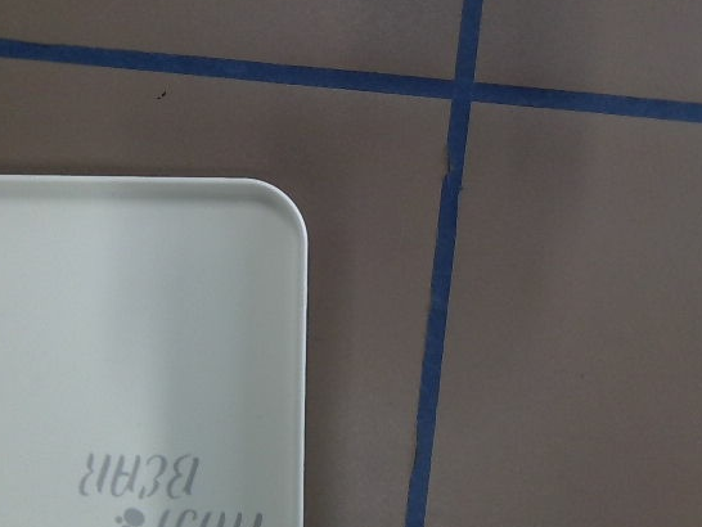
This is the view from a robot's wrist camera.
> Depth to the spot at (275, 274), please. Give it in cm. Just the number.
31.8
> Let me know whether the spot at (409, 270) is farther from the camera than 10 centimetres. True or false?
True
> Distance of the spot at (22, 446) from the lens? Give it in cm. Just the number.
33.2
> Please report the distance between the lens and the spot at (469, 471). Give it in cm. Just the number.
32.2
